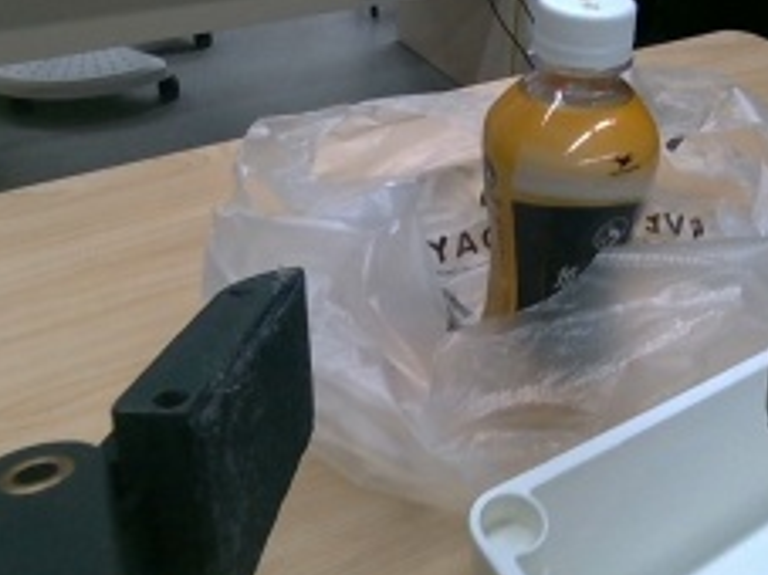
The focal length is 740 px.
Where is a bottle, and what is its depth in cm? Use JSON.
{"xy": [570, 130], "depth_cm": 22.1}
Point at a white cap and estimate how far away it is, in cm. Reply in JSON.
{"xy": [583, 21], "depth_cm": 20.8}
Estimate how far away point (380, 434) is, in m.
0.20
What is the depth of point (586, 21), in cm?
20.8
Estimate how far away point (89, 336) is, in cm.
33.4
